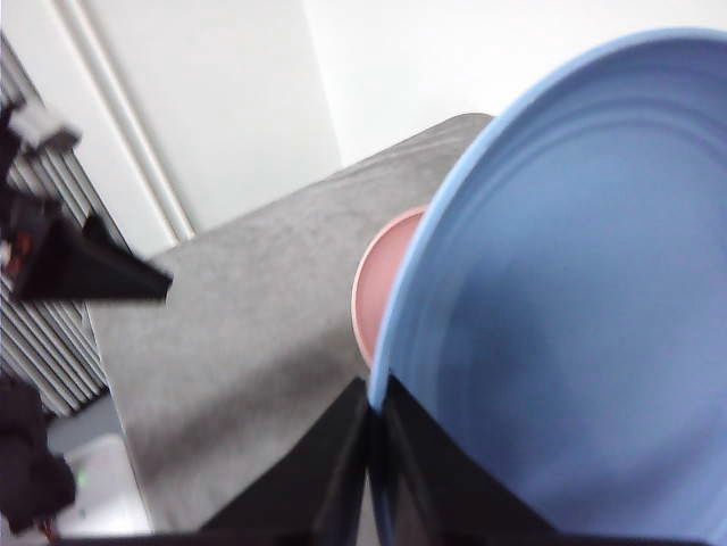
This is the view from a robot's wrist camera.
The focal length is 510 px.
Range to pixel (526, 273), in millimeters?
~149 millimeters
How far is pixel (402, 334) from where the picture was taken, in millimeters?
~130 millimeters
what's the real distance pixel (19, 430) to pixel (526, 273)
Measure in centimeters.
~47.0 centimeters
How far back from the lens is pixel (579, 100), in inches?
~5.2 inches
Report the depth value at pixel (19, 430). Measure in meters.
~0.437 meters
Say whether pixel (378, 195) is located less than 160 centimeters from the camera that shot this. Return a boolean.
true
